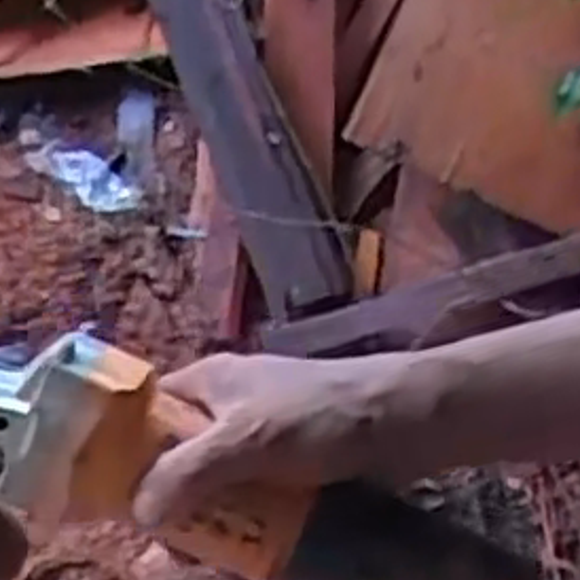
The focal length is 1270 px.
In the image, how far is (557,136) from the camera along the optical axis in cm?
159.8

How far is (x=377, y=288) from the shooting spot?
1.584m

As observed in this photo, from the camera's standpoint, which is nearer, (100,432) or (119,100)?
(100,432)

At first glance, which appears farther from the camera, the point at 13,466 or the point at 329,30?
the point at 329,30

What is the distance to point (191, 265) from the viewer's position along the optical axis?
1.744m

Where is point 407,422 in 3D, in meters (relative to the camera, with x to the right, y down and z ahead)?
(0.047, 0.053, 0.516)

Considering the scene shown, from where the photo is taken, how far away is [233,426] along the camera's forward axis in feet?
1.650

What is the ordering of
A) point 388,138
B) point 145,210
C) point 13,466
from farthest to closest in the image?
point 145,210 > point 388,138 > point 13,466

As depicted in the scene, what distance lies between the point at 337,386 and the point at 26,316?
3.844ft

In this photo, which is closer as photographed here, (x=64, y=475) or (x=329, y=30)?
(x=64, y=475)

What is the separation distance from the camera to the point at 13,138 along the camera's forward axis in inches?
72.95

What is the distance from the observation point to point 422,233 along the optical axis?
155.8cm

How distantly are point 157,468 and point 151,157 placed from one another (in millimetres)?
1288

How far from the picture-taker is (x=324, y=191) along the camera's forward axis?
1.731m

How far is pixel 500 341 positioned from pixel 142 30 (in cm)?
142.5

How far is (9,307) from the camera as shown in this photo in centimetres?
163.0

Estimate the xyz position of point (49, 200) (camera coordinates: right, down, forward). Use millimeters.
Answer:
(-340, -127, 1778)

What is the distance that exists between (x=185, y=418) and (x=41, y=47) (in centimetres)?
137.9

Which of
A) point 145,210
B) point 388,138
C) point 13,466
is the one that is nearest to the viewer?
point 13,466

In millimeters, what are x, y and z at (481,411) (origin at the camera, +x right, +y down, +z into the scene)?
(77, 49, 519)

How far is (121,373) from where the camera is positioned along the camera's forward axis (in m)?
0.524

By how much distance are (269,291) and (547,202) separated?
14.59 inches

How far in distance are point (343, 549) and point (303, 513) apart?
0.022 metres
